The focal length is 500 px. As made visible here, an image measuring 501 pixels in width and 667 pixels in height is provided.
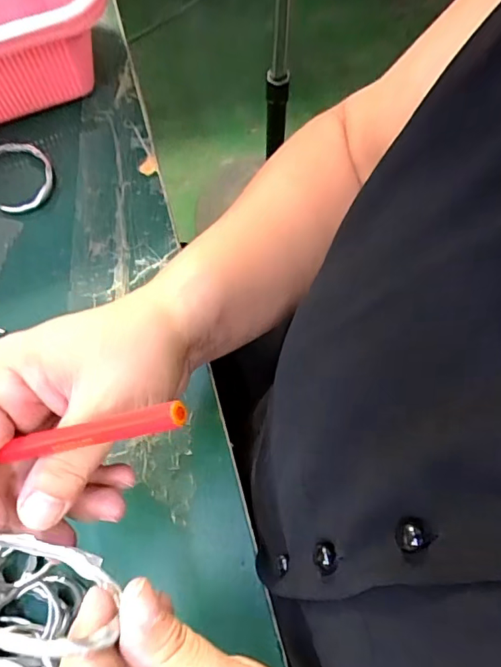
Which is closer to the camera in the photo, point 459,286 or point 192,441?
point 459,286

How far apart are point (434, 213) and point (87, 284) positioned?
268 millimetres

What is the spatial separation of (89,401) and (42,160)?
29.7cm

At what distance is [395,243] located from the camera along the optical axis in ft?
0.65

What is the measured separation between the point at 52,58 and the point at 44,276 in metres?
0.15

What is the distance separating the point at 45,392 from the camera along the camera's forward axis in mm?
193

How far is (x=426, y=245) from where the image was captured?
0.18 metres

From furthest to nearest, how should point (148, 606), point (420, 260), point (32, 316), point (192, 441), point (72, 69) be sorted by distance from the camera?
point (72, 69) > point (32, 316) > point (192, 441) > point (420, 260) > point (148, 606)

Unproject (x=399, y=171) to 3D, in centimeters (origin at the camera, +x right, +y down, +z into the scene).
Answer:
(6.0, -6.3, 21.2)

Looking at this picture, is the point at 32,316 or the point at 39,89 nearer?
the point at 32,316

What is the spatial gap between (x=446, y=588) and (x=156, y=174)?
36.7 cm

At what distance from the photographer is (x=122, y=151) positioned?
427 millimetres

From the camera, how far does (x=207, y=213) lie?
150.1 centimetres

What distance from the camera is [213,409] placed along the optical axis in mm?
330

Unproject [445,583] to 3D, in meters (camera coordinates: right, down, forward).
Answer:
(0.058, 0.075, 0.139)

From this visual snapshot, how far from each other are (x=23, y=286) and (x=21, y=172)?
0.329 feet

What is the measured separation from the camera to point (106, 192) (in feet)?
1.34

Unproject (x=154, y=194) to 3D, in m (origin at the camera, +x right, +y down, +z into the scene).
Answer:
(-0.076, -0.105, 0.409)

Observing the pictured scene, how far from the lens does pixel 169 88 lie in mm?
1490

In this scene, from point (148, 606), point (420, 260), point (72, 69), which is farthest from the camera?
point (72, 69)

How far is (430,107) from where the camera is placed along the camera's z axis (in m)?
0.20

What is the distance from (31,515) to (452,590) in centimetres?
15.0

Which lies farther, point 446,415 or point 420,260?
point 420,260
